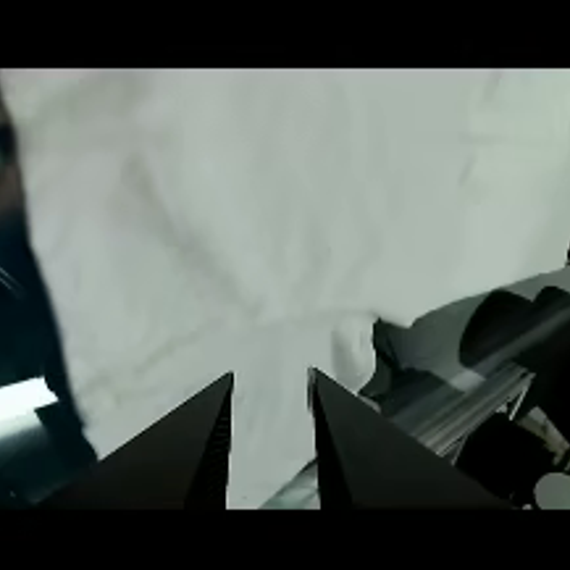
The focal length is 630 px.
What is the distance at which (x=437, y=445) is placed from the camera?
0.709 m

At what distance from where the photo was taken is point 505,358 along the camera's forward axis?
0.809 meters

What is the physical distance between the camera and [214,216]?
271mm

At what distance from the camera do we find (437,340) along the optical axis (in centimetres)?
61.7

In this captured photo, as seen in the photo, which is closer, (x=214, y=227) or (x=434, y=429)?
(x=214, y=227)

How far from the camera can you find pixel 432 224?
0.436 metres

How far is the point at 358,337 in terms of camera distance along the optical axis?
0.417 metres

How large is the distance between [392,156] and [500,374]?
54.2 centimetres

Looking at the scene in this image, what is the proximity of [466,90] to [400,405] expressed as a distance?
32.2 cm

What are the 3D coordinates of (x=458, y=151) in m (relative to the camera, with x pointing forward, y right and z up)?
(0.423, 0.115, 0.089)

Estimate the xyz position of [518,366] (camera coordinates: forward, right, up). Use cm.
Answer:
(86.8, 31.9, -11.2)

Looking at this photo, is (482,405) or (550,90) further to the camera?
(482,405)

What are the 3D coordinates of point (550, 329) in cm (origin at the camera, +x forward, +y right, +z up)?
(89.9, 37.5, -6.3)

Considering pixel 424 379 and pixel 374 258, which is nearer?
pixel 374 258

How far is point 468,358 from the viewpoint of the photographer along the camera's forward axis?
70.9cm

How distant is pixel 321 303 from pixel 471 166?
168mm

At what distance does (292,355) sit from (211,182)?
138 mm

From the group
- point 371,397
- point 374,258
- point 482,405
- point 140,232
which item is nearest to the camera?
point 140,232

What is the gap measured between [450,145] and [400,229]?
65 mm

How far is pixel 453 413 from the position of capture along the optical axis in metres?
0.718

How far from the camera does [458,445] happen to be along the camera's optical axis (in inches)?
29.18

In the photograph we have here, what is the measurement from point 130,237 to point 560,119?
0.454 meters

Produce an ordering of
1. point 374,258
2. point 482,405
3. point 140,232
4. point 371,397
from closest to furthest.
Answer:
point 140,232
point 374,258
point 371,397
point 482,405
